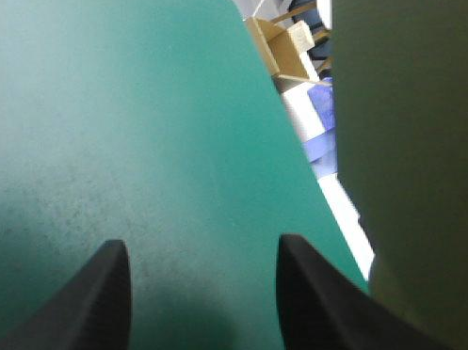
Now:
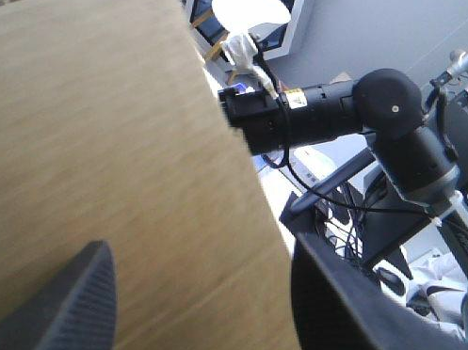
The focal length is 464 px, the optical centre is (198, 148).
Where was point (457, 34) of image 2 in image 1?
out of view
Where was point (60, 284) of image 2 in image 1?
on the gripper
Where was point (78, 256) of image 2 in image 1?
on the gripper
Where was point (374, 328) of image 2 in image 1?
on the gripper
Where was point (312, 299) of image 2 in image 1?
on the gripper
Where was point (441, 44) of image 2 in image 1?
out of view
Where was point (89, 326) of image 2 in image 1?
on the gripper
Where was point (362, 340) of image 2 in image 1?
on the gripper
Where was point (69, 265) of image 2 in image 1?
on the gripper
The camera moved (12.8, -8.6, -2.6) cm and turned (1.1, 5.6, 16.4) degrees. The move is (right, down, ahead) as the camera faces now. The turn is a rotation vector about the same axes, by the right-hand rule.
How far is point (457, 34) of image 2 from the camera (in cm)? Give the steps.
Same point in image 1: out of view, so can't triangulate
Depth by eye ≈ 308.3 cm
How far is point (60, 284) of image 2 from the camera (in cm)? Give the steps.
Same point in image 1: it moves with the camera, so can't triangulate
Depth by eye ≈ 9.3 cm
